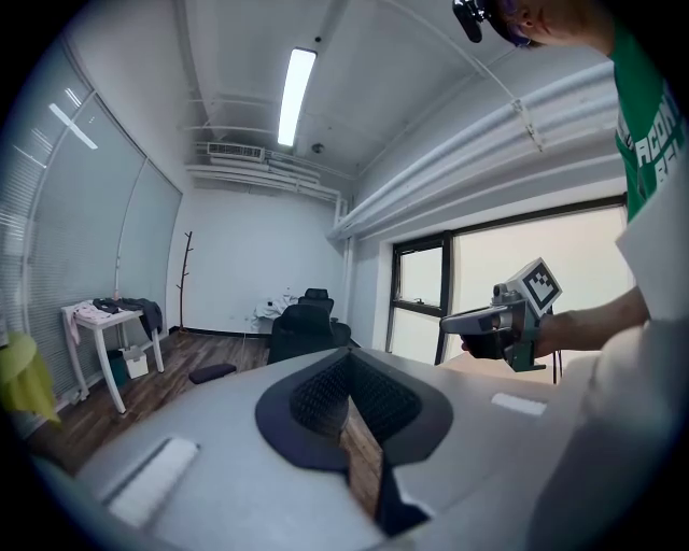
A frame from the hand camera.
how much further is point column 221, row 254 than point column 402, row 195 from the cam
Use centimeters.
98
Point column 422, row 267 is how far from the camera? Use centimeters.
202
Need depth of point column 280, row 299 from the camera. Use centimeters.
235
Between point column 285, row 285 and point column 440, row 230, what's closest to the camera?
point column 440, row 230
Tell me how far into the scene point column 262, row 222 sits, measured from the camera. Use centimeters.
272
